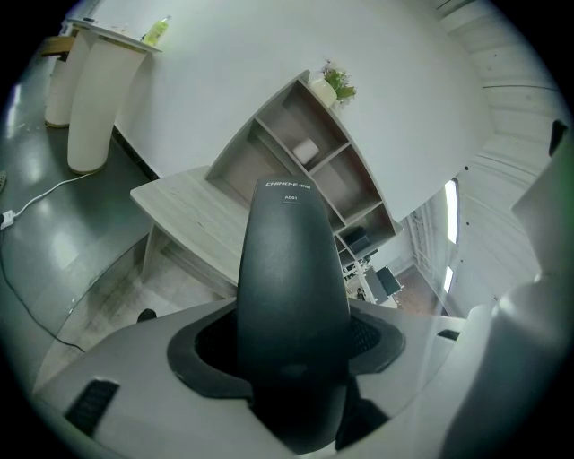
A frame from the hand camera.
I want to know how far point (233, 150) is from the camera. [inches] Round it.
21 in

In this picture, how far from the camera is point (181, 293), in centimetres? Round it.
76 cm

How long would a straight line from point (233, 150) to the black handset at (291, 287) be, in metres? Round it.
0.66 m

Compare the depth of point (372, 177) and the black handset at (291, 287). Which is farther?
Point (372, 177)

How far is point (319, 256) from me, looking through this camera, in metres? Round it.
0.09 m

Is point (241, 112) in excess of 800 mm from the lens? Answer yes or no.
No

